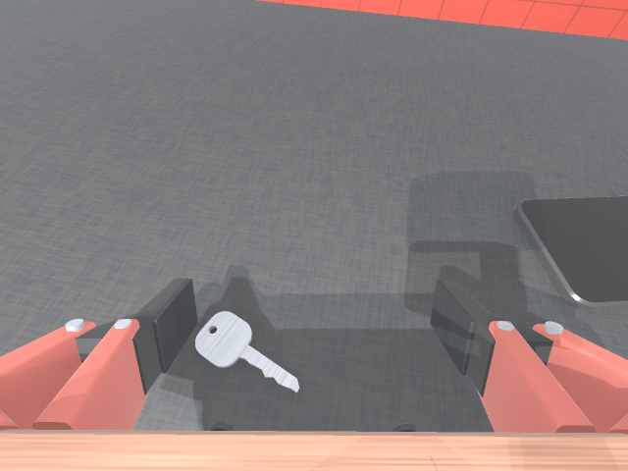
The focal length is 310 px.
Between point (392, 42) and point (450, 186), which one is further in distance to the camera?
point (392, 42)

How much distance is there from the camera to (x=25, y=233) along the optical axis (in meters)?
0.18

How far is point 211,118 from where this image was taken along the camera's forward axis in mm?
259

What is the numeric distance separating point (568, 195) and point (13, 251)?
35.7 cm

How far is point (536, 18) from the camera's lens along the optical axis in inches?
16.78

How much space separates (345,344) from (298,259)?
0.179 feet

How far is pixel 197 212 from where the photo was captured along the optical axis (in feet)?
0.65

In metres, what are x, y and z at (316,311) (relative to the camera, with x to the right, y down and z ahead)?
(0.001, 0.040, 0.161)

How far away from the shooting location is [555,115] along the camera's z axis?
10.94 inches

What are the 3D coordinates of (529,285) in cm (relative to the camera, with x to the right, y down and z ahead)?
(12.2, 2.8, 17.4)

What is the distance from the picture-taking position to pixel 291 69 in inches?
12.32

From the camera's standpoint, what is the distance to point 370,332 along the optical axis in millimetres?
155

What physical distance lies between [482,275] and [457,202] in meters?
0.06

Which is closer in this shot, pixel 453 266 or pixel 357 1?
pixel 453 266

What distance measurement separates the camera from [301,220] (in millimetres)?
197

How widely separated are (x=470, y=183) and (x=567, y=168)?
83 mm

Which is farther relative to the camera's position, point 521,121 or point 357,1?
point 357,1
